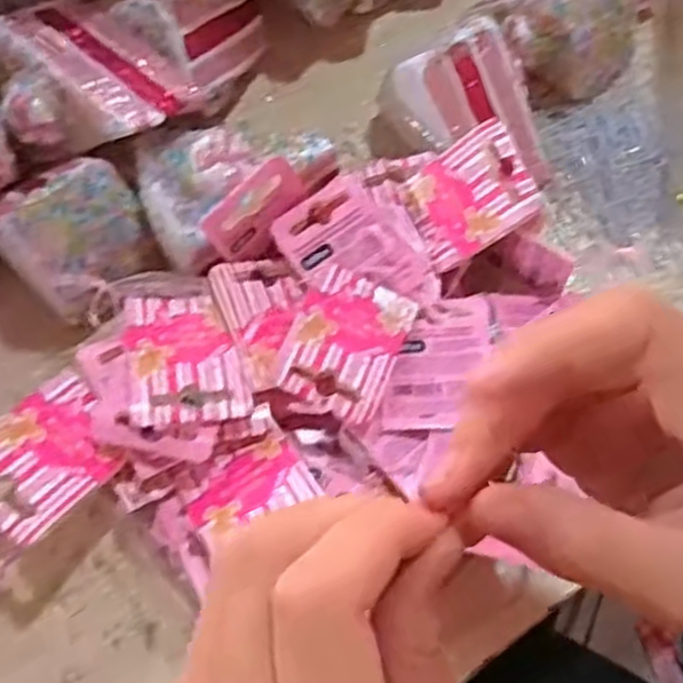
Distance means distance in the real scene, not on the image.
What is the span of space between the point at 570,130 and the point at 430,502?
28.1 cm

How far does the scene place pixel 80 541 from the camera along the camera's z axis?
0.339m

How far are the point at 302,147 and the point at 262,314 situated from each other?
0.080 m

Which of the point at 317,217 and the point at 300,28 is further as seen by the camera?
the point at 300,28

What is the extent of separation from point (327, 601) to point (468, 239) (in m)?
0.207

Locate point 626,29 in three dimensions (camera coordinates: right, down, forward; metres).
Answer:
(0.150, -0.164, 0.393)

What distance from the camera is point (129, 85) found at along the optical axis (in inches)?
13.33

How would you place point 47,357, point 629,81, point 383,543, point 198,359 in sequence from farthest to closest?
point 629,81 > point 47,357 > point 198,359 > point 383,543

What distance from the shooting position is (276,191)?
332mm

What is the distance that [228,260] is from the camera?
341mm

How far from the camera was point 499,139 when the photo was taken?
0.320 m

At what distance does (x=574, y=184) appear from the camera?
393 mm

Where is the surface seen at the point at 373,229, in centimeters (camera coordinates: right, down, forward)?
(1.5, -4.9, 34.0)

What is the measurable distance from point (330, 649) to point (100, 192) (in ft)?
0.772

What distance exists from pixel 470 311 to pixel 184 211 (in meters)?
0.127

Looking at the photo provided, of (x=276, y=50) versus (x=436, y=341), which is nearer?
(x=436, y=341)

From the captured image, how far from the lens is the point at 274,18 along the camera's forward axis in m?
0.423

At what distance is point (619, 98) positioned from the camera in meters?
0.409

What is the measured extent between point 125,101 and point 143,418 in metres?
0.131

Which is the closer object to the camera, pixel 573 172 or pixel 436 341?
pixel 436 341

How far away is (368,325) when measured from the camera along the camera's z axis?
330 millimetres

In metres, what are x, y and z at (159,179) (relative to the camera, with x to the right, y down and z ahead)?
(-0.076, -0.071, 0.343)

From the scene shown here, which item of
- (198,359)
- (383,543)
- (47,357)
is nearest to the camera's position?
(383,543)
